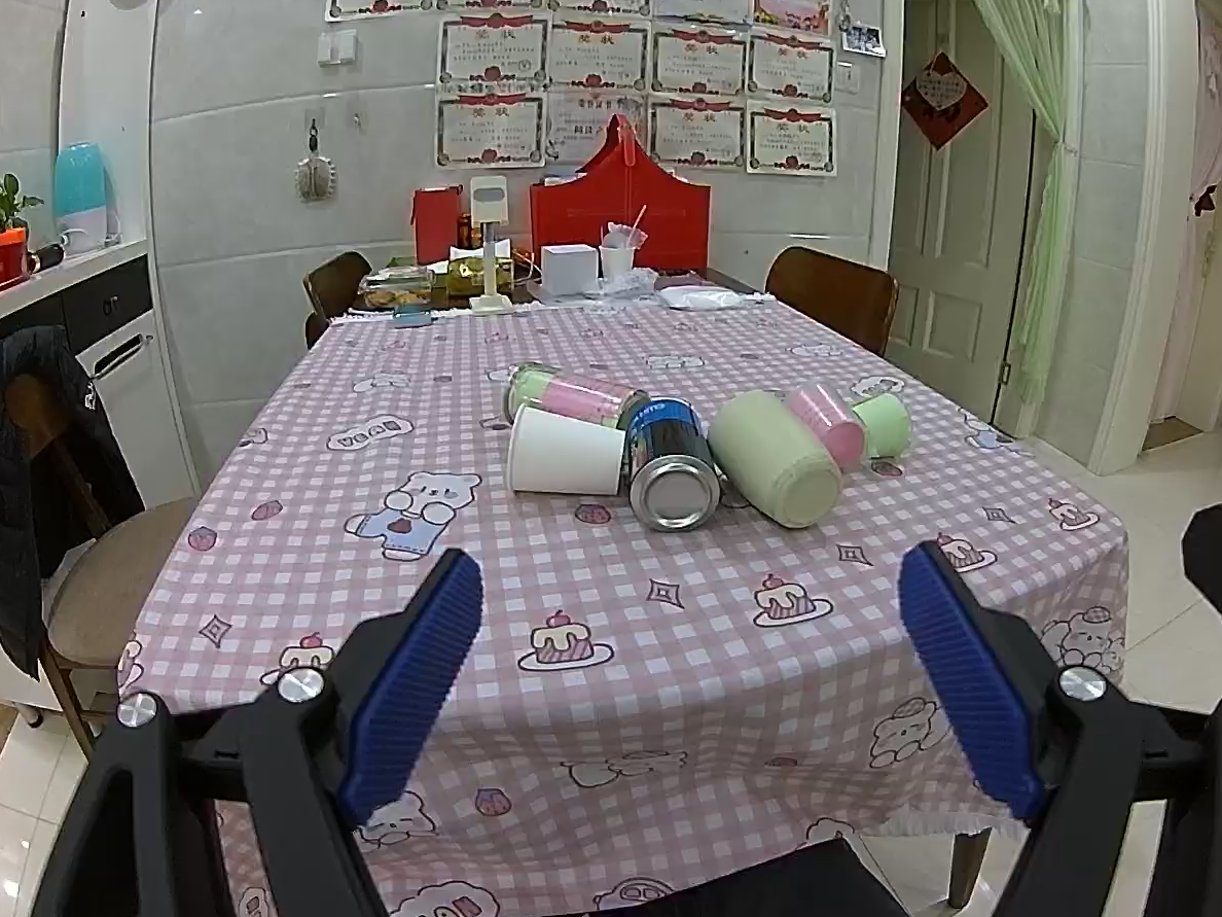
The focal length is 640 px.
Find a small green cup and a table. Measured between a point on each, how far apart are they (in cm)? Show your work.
Small green cup: at (883, 422), depth ≈ 56.9 cm
Table: at (497, 685), depth ≈ 30.7 cm
Gap in the image plane ≈ 31.3 cm
Depth gap = 56.9 - 30.7 = 26.2 cm
Distance = √(gap in the image plane² + depth gap²) = √(31.3² + 26.2²) = 40.8 cm
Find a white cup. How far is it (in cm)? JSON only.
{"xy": [561, 458], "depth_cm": 47.8}
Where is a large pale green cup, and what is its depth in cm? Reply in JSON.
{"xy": [775, 471], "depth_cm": 45.1}
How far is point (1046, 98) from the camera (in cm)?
187.6
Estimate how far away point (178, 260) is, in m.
1.252
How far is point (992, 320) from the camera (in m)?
2.429
